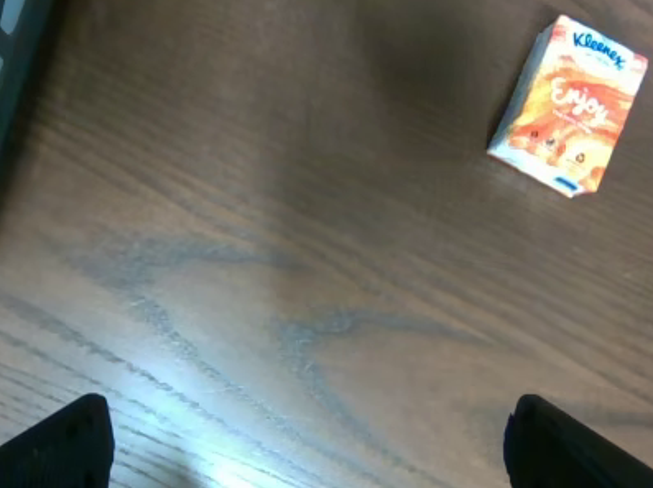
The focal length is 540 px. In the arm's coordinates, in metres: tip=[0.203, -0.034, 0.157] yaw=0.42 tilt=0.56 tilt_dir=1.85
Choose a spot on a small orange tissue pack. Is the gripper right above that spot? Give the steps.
Small orange tissue pack: pixel (560, 128)
Spot straight below the gripper: (275, 337)
Error right in the image ~ 0.131 m
Error up in the image ~ 0.099 m
Image right, in the arm's axes = (cos(yaw), sin(yaw)) = (cos(0.42), sin(0.42)) = (0.913, 0.408)
Image up, in the arm's axes = (-sin(yaw), cos(yaw)) = (-0.408, 0.913)
Move = error right * image right + error up * image up = 0.131 * (0.913, 0.408) + 0.099 * (-0.408, 0.913) = (0.079, 0.144) m
New position = tip + move = (0.203, -0.034) + (0.079, 0.144) = (0.282, 0.110) m
Distance to move = sqrt(0.079**2 + 0.144**2) = 0.164 m
Lined up (within 0.02 m)? 0.164 >= 0.02, so no
